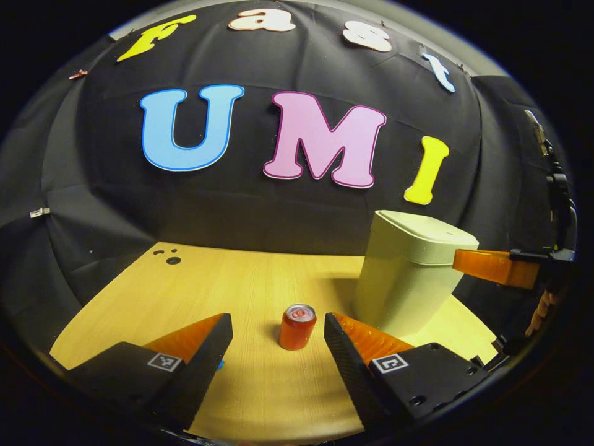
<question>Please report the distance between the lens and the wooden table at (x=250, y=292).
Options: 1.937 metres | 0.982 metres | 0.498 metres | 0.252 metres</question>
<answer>0.498 metres</answer>
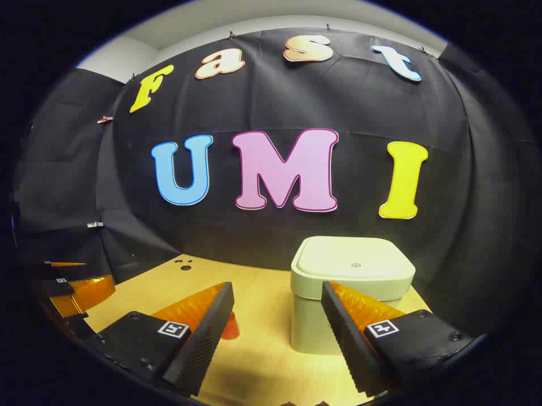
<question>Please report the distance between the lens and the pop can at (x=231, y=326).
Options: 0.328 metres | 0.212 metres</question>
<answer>0.328 metres</answer>
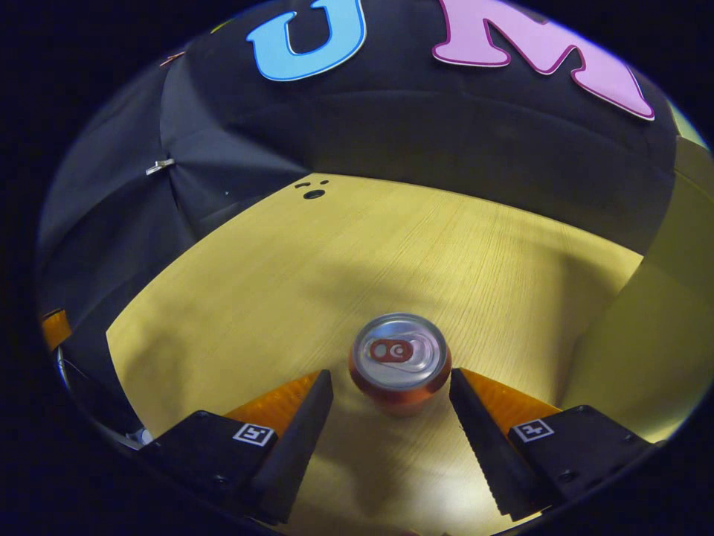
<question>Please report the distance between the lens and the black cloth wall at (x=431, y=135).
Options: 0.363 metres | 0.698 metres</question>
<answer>0.363 metres</answer>
